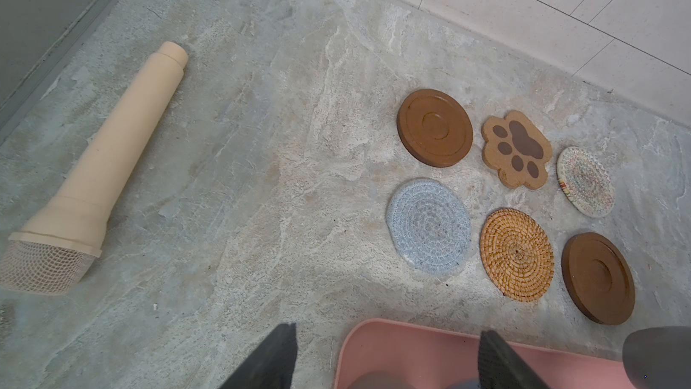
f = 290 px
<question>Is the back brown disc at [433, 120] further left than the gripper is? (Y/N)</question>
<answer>N</answer>
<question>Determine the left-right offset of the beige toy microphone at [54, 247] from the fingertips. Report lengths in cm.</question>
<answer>23.6 cm left</answer>
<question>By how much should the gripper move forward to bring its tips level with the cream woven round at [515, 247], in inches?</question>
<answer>8.8 in</answer>
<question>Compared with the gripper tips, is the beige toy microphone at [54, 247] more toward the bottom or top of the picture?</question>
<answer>top</answer>
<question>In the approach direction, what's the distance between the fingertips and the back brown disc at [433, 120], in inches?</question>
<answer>12.7 in</answer>
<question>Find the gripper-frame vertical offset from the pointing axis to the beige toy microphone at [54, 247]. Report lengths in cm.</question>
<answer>4.7 cm down</answer>
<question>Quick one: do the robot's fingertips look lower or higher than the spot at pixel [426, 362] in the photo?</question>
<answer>higher</answer>
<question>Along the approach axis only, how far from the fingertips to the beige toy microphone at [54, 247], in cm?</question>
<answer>10.3 cm</answer>
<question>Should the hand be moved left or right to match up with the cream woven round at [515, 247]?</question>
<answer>right</answer>
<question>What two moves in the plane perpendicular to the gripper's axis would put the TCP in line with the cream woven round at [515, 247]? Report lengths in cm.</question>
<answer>16.7 cm right, then 15.4 cm down</answer>
